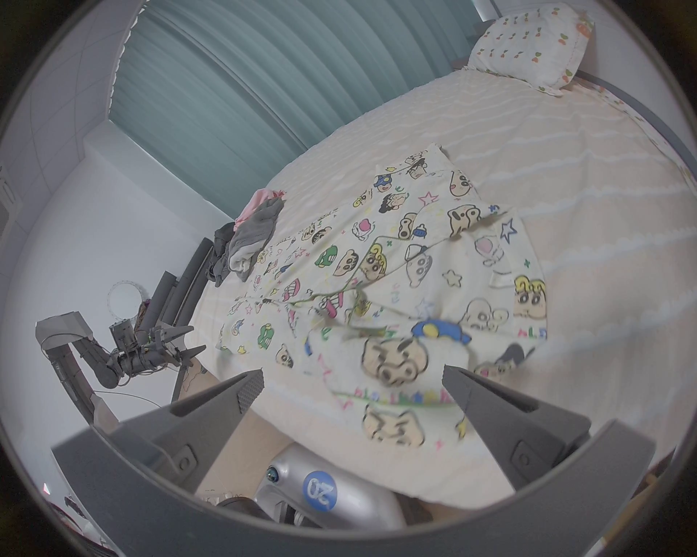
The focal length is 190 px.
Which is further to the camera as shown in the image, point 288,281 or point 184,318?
point 184,318

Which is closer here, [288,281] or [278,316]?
[278,316]

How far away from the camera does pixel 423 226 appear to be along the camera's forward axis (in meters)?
0.226

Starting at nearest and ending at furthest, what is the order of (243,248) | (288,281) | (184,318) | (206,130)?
(288,281) < (243,248) < (206,130) < (184,318)

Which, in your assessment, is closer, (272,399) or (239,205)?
(272,399)

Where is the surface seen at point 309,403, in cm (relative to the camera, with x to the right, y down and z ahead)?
(-4.9, 16.0, 21.2)

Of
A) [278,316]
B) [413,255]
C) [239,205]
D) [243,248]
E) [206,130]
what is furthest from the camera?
[239,205]

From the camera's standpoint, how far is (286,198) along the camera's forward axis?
77.0 centimetres

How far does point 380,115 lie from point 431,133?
1.772ft

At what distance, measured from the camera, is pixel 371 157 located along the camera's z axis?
0.457 meters

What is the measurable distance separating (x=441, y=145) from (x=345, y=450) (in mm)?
511

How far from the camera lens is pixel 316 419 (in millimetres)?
197

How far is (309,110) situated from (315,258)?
150.1 cm

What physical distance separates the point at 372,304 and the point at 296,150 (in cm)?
177.3

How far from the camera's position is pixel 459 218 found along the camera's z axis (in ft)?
0.621

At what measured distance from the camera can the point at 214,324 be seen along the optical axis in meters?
0.567

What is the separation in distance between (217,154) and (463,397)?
2422 millimetres

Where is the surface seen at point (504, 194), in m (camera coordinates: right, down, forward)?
(0.202, -0.108, 0.186)

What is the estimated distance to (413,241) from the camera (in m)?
0.234

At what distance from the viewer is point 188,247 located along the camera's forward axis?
6.491ft

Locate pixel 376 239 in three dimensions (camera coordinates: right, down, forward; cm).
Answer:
(3.8, -5.2, 25.0)

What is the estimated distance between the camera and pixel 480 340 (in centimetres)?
12.7

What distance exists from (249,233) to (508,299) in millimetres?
669
